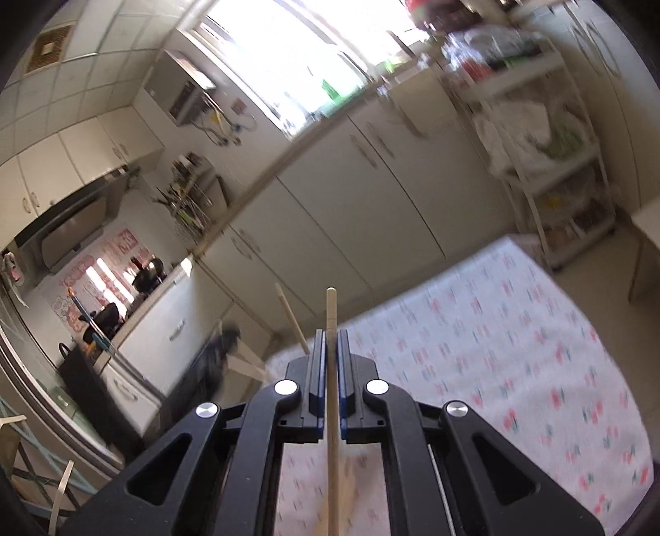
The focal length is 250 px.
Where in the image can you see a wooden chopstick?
[331, 322]

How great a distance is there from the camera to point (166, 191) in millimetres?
1599

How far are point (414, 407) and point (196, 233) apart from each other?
1.982m

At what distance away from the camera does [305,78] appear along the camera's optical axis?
3.781ft

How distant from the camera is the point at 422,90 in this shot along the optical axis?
1.728 feet

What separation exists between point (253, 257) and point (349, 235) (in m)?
0.510

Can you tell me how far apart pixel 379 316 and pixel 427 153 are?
0.639m

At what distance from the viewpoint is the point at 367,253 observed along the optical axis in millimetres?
1065

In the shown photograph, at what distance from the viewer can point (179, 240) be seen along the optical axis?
1.793m

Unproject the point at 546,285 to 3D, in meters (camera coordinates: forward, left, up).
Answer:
(0.210, -0.241, -0.010)

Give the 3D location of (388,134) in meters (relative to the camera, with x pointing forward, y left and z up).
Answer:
(0.744, -0.189, 0.476)

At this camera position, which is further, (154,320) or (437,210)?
(154,320)

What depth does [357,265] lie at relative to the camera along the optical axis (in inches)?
43.79

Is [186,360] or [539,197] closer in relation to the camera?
[539,197]

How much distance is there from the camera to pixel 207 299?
4.288 feet

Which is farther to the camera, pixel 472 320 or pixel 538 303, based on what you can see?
pixel 472 320

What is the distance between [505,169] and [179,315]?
1485 mm

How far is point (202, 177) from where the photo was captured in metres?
1.544
